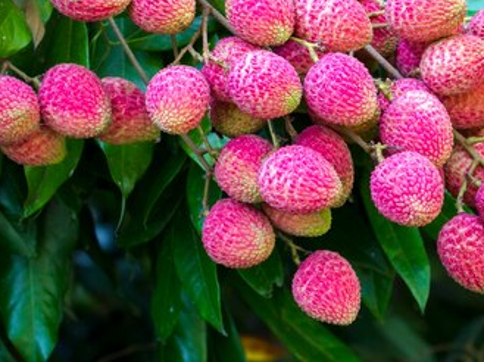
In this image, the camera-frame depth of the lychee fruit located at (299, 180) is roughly twenty-eight inches.
